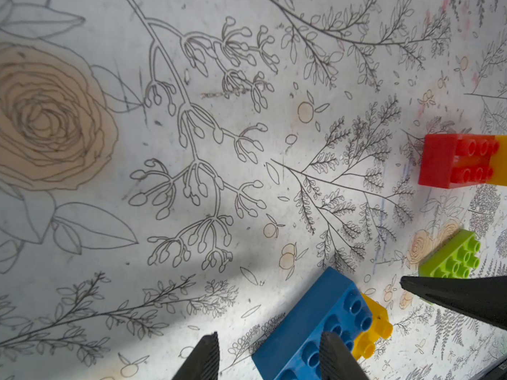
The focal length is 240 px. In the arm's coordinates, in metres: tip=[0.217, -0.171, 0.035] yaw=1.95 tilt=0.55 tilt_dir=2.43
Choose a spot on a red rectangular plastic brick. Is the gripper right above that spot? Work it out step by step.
Red rectangular plastic brick: pixel (448, 160)
Spot straight below the gripper: (239, 304)
Offset right in the picture ≈ 0.132 m
Offset up in the picture ≈ 0.061 m
Picture right, in the arm's axes = (cos(yaw), sin(yaw)) = (cos(1.95), sin(1.95)) = (-0.370, 0.929)
Picture up, in the arm's axes = (-sin(yaw), cos(yaw)) = (-0.929, -0.370)
Move = offset right × picture right + offset up × picture up = 0.132 × (-0.370, 0.929) + 0.061 × (-0.929, -0.370) = (-0.106, 0.100) m
Goal = tip + move = (0.217, -0.171) + (-0.106, 0.100) = (0.111, -0.071) m
Length of the move = √((-0.106)² + 0.100²) = 0.146 m
Lined up (within 0.02 m)? 0.146 ≥ 0.02, so no
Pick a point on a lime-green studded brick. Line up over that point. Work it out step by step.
Lime-green studded brick: pixel (450, 258)
Spot straight below the gripper: (239, 304)
Offset right in the picture ≈ 0.176 m
Offset up in the picture ≈ -0.012 m (measured in the arm's xy plane; from this camera angle, the point appears above the landing spot)
Picture right, in the arm's axes = (cos(yaw), sin(yaw)) = (cos(1.95), sin(1.95)) = (-0.370, 0.929)
Picture up, in the arm's axes = (-sin(yaw), cos(yaw)) = (-0.929, -0.370)
Move = offset right × picture right + offset up × picture up = 0.176 × (-0.370, 0.929) + (-0.012) × (-0.929, -0.370) = (-0.054, 0.168) m
Goal = tip + move = (0.217, -0.171) + (-0.054, 0.168) = (0.163, -0.003) m
Length of the move = √((-0.054)² + 0.168²) = 0.176 m
Lined up before moving (within 0.02 m)? 0.176 ≥ 0.02, so no
